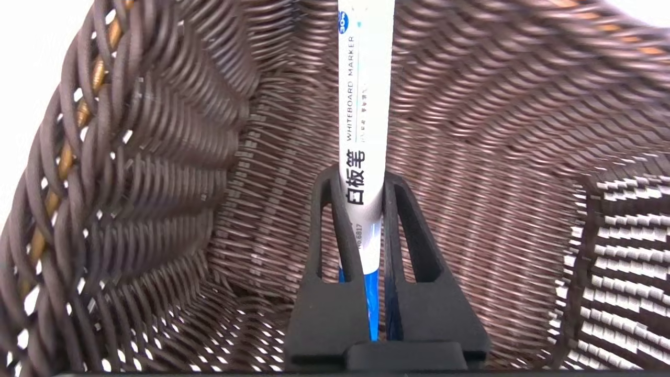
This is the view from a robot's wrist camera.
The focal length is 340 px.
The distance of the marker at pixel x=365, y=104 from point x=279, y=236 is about 11.1 centimeters.
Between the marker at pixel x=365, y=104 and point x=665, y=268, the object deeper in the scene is point x=665, y=268.
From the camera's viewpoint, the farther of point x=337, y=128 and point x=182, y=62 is point x=337, y=128.
